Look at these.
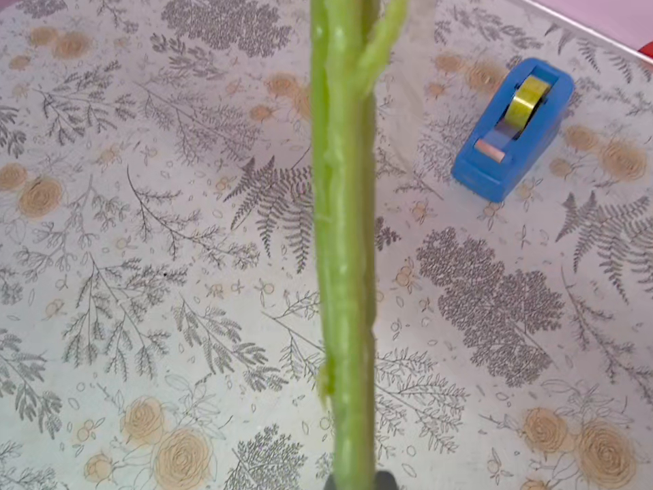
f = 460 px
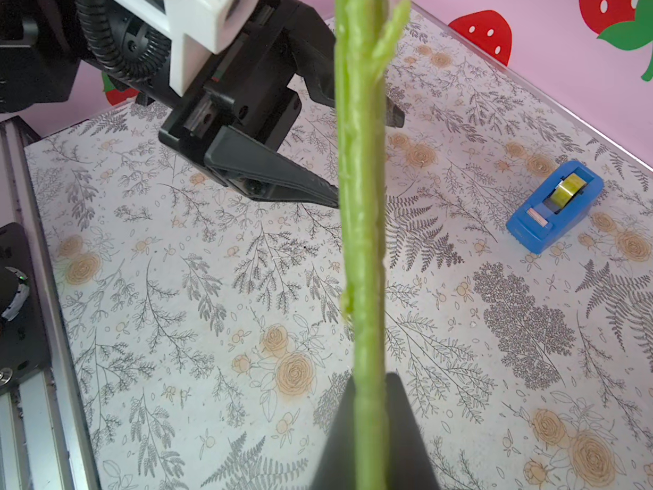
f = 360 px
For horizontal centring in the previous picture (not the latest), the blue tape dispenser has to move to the left.
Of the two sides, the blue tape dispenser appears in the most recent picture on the right.
